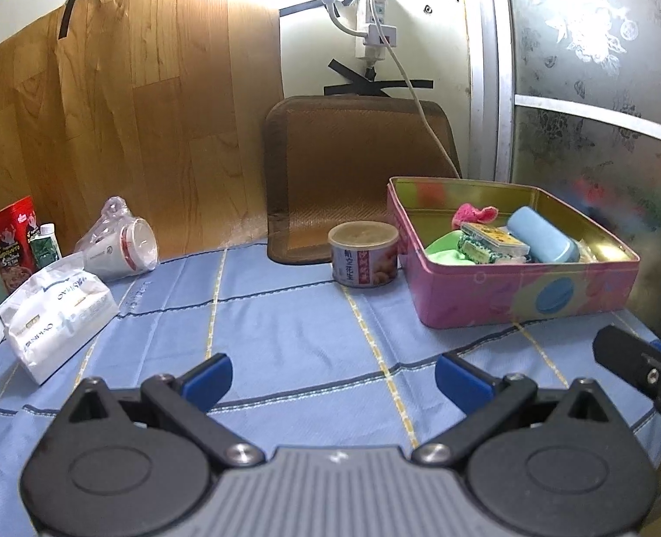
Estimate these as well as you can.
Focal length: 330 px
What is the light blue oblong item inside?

It is inside the open rectangular tin.

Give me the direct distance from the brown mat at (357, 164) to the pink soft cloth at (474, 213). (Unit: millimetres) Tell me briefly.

Approximately 233 mm.

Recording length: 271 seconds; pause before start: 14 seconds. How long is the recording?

The recording is 271 seconds long.

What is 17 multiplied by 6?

102

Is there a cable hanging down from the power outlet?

Yes, there is.

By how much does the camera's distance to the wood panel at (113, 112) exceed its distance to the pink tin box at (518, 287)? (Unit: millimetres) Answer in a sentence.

The wood panel at (113, 112) is farther by 148 mm.

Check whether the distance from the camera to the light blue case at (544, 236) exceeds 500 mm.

no

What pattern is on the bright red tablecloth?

The tablecloth is blue, with stitched-looking lines.

